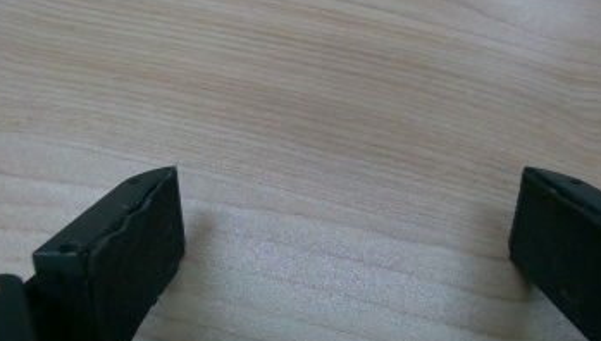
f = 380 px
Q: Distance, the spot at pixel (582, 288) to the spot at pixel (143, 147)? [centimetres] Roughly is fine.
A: 11 cm
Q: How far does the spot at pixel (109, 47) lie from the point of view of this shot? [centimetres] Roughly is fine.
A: 13 cm
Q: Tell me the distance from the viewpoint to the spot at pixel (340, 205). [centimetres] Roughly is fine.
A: 10 cm
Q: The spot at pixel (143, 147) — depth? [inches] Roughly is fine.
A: 5 in
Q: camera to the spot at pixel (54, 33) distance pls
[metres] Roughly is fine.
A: 0.14 m
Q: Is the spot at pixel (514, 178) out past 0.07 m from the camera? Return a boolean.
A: true
